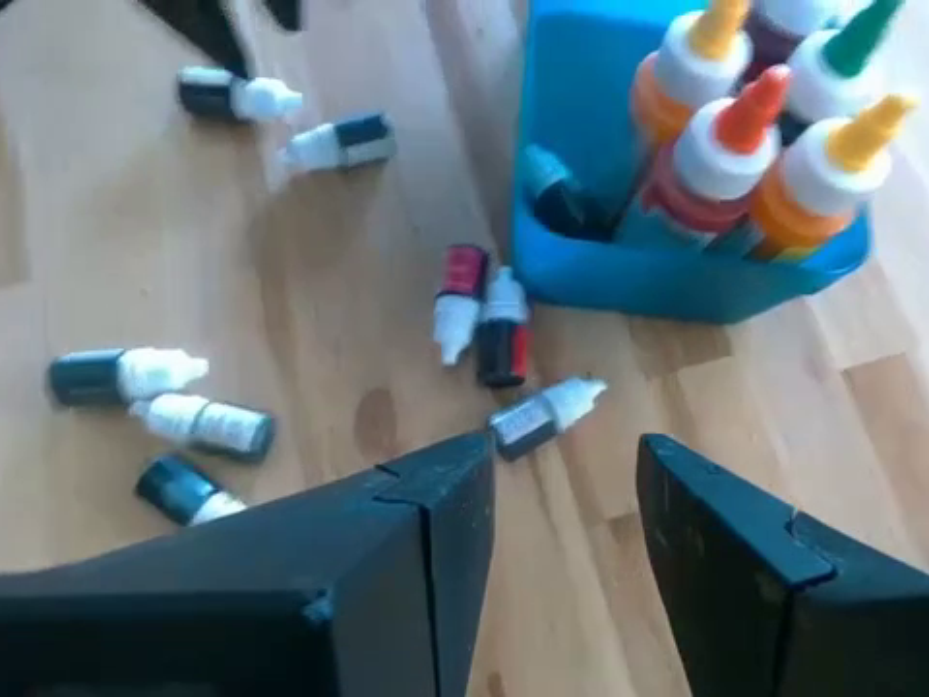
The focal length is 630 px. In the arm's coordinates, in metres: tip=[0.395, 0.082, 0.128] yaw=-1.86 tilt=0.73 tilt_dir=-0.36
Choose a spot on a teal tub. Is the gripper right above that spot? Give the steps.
Teal tub: pixel (660, 281)
Where the gripper would land: (522, 531)
Gap right in the picture ~ 0.048 m
Gap up in the picture ~ 0.085 m
Picture right, in the arm's axes = (cos(yaw), sin(yaw)) = (cos(-1.86), sin(-1.86)) = (-0.285, -0.958)
Picture up, in the arm's axes = (-sin(yaw), cos(yaw)) = (0.958, -0.285)
Move = gap right * picture right + gap up * picture up = 0.048 * (-0.285, -0.958) + 0.085 * (0.958, -0.285) = (0.068, -0.070) m
Target = tip + move = (0.395, 0.082) + (0.068, -0.070) = (0.463, 0.012) m
Distance to move = sqrt(0.068**2 + (-0.070)**2) = 0.098 m
Lined up (within 0.02 m)? 0.098 >= 0.02, so no
